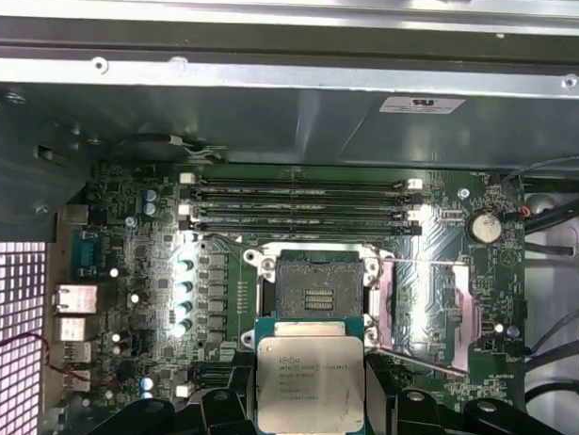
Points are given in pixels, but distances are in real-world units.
- Please give distance of the spot at pixel (122, 306) from the spot at pixel (481, 356). Roughly is fine. Tell me briefly.
- About 25 cm apart.
- Is it more than 50 cm from the camera to the spot at pixel (159, 217)? (yes/no)
- no
- Could you figure out which of the spot at pixel (122, 306) and the spot at pixel (399, 75) is farther away? Tell me briefly.
- It would be the spot at pixel (122, 306).
- Depth to the spot at pixel (52, 394), please. Roughly is fine. Tell me briefly.
- Depth: 22 cm.
- So how far away from us is the spot at pixel (382, 173) in this picture? Roughly is fine. Tell me briefly.
- Its depth is about 26 cm.
